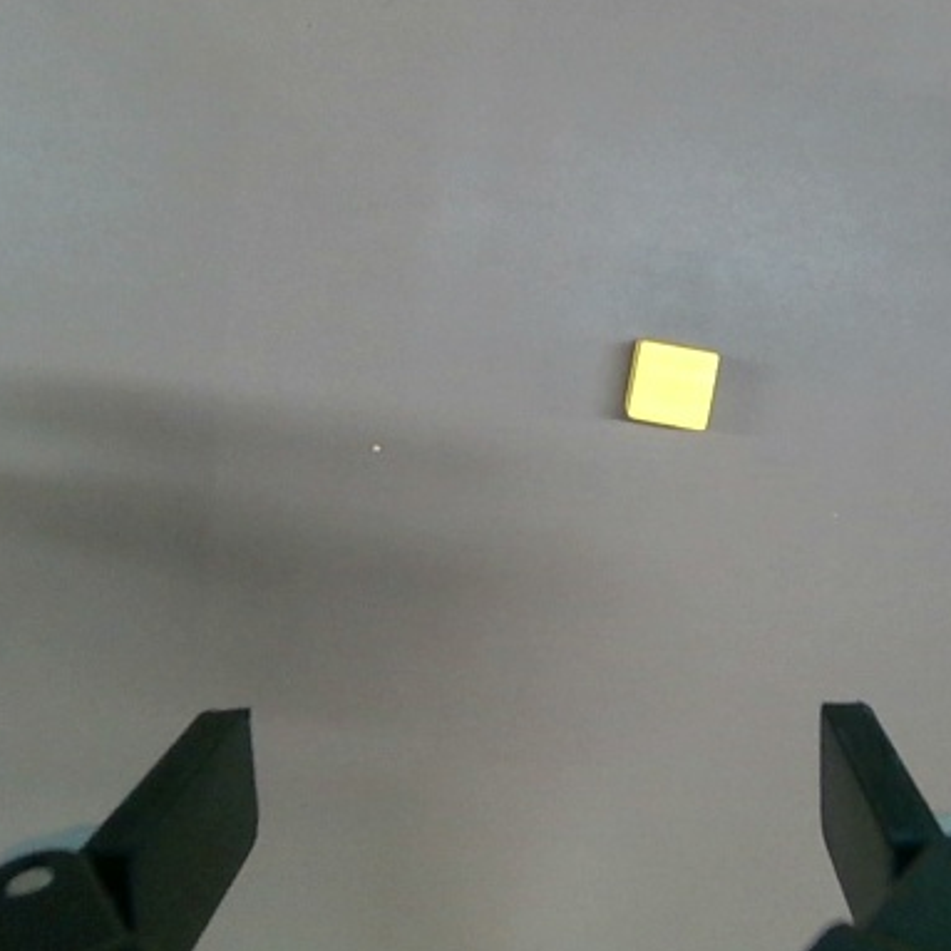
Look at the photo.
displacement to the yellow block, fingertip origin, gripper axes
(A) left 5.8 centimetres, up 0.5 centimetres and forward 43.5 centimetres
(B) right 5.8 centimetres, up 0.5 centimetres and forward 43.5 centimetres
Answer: (B) right 5.8 centimetres, up 0.5 centimetres and forward 43.5 centimetres
